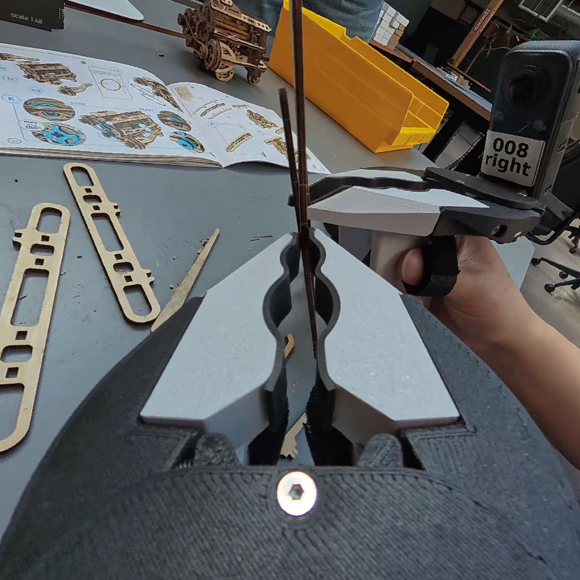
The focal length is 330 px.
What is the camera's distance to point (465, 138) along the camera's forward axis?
2309 millimetres

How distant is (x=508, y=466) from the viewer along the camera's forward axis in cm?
5.7

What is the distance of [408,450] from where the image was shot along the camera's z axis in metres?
0.06

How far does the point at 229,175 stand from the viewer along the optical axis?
293 millimetres

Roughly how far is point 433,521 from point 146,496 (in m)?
0.04

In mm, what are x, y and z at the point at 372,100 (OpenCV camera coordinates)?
(129, -293, 478)

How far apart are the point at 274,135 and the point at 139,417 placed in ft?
1.23

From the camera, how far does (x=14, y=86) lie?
24.0cm

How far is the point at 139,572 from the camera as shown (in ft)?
0.15

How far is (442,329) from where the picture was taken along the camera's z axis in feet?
0.27

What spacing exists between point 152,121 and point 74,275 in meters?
0.17

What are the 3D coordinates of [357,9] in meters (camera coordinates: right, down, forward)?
(0.217, -0.891, 0.961)

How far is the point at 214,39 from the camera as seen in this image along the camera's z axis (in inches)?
15.01

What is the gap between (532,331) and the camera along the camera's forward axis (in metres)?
0.24

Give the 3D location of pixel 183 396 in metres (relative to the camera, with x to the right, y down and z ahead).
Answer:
(-0.022, 0.022, 0.072)

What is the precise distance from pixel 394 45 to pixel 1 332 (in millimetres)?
4044
